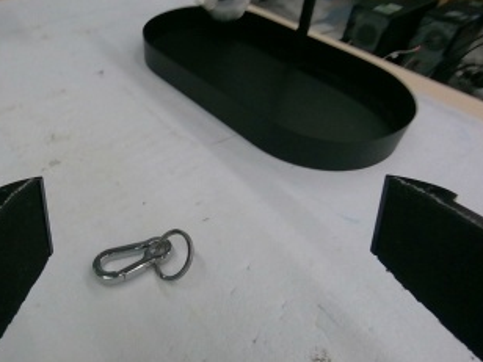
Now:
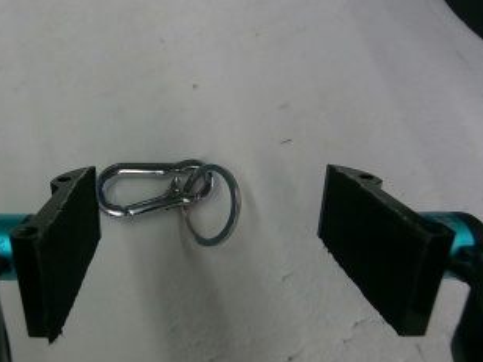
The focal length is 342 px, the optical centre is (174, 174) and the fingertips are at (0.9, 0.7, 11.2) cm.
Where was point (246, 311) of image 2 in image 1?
[216, 319]
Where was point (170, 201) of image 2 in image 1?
[146, 261]
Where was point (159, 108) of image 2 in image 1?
[124, 217]
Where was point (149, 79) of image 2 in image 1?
[114, 203]
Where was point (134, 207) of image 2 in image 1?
[123, 271]
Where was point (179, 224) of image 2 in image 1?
[155, 278]
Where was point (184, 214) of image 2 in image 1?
[156, 269]
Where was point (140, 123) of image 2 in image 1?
[114, 226]
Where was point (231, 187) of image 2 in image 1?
[185, 237]
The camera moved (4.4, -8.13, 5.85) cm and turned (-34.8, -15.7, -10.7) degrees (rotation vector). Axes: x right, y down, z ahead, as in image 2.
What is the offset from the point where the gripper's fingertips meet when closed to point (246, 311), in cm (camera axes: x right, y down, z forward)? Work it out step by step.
In image 1: (216, 319)
Lens distortion: small
Without the rotation = (216, 319) rotated by (34.8, 15.7, 10.7) degrees = (304, 119)
Disparity in y = 119 - 311 = -192 px
Pixels from centre = 119 - 174 = -55 px
Depth = (focal length · move down - pixels from centre · move ahead) / disparity = (342 · (-8.13) - (-55) · 5.85) / (-192) = (-2780.46 - (-321.75)) / (-192) = -2458.71 / (-192) = 12.8 cm
Right of the camera = (x - centre x) · depth / focal length = (246 - 174) · 12.8 / 342 = 2.7 cm
Down from the camera = (y - centre y) · depth / focal length = (311 - 174) · 12.8 / 342 = 5.1 cm
Offset = (right, down, depth) - fingertips = (2.7, 5.1, 12.8) - (0.9, 0.7, 11.2) = (1.8, 4.4, 1.6) cm
Between the fingers? no
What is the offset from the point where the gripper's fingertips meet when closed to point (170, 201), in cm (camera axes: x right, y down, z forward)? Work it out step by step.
In image 1: (146, 261)
Lens distortion: small
Without the rotation = (146, 261) rotated by (34.8, 15.7, 10.7) degrees = (248, 48)
Disparity in y = 48 - 201 = -153 px
Pixels from centre = 48 - 174 = -126 px
Depth = (focal length · move down - pixels from centre · move ahead) / disparity = (342 · (-8.13) - (-126) · 5.85) / (-153) = (-2780.46 - (-737.1)) / (-153) = -2043.36 / (-153) = 13.4 cm
Right of the camera = (x - centre x) · depth / focal length = (170 - 174) · 13.4 / 342 = -0.2 cm
Down from the camera = (y - centre y) · depth / focal length = (201 - 174) · 13.4 / 342 = 1.1 cm
Offset = (right, down, depth) - fingertips = (-0.2, 1.1, 13.4) - (0.9, 0.7, 11.2) = (-1.1, 0.4, 2.2) cm
Between the fingers? no
